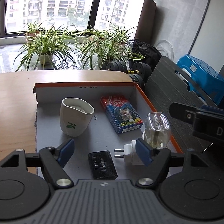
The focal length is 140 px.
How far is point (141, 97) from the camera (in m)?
0.31
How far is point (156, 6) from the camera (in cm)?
135.2
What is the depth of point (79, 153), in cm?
22.1
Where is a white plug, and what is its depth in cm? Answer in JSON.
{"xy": [157, 131], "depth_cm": 17.1}
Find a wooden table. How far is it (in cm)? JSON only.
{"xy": [13, 97], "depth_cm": 27.7}
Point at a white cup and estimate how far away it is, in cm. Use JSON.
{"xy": [76, 119], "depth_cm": 21.3}
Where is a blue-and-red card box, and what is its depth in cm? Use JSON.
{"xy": [122, 115], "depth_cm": 27.9}
